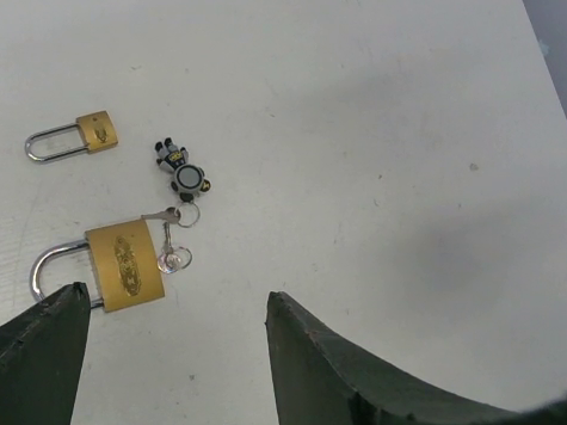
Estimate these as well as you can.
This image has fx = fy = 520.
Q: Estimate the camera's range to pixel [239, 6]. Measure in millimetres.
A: 519 millimetres
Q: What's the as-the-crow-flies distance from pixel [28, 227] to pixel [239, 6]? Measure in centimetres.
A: 29.9 centimetres
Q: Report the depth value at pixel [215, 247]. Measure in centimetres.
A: 45.5 centimetres
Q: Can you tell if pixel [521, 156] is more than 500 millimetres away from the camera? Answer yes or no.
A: yes
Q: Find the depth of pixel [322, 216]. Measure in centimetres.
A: 51.5 centimetres
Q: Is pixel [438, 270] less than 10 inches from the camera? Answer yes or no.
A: no
